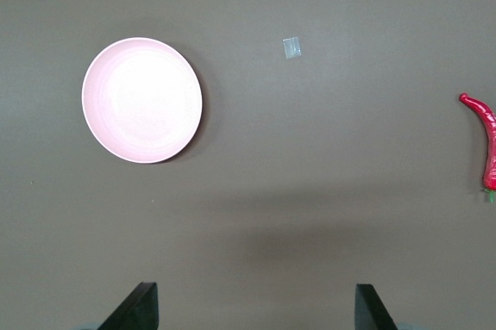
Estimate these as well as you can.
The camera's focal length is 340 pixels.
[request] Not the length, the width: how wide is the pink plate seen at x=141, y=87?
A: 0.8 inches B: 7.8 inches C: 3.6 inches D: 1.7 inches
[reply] B: 7.8 inches
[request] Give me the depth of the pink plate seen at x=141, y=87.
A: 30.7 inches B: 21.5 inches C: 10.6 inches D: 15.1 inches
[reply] B: 21.5 inches
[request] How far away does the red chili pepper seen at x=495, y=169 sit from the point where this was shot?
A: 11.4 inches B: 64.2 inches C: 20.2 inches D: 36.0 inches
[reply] C: 20.2 inches
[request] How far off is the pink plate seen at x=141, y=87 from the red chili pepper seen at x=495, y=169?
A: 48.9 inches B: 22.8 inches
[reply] B: 22.8 inches
